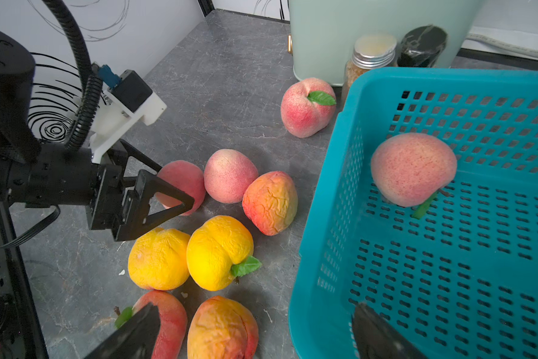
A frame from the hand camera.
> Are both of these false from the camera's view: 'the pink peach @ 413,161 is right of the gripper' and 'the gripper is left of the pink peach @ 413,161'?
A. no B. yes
A
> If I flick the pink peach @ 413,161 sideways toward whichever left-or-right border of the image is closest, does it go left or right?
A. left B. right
B
